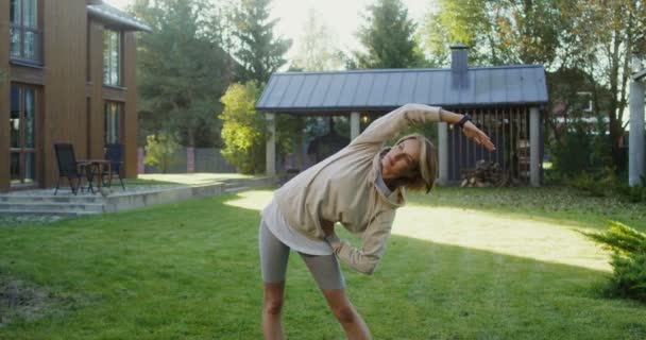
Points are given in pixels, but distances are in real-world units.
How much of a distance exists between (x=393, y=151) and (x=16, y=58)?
14461 millimetres

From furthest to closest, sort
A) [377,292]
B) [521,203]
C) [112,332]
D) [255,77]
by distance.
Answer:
[255,77] > [521,203] > [377,292] > [112,332]

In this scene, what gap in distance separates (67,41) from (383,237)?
15.9m

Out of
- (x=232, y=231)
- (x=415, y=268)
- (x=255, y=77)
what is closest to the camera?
(x=415, y=268)

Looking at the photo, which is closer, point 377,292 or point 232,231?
point 377,292

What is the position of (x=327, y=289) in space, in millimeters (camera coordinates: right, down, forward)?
(23, 576, 3480)

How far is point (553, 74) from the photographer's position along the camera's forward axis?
28.4 m

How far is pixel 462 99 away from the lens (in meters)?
21.0

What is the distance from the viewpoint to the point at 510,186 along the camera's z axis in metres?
20.8

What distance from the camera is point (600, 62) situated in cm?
2623

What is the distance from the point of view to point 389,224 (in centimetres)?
330

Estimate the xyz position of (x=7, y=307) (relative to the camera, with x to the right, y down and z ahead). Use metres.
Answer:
(-2.34, 1.02, 5.36)

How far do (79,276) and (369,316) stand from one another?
2.79 meters

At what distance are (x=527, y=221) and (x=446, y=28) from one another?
78.5ft

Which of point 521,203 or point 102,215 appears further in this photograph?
point 521,203

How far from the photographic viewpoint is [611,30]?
23.1 meters

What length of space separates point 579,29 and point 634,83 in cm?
788

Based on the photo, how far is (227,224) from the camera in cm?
1105

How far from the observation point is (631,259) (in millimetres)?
5754

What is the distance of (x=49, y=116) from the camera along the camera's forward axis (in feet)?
54.7

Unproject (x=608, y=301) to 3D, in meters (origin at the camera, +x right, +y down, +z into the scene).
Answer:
(2.21, 1.02, 5.61)

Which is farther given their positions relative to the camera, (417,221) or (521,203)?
(521,203)

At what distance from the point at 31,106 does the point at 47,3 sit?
2.41 m
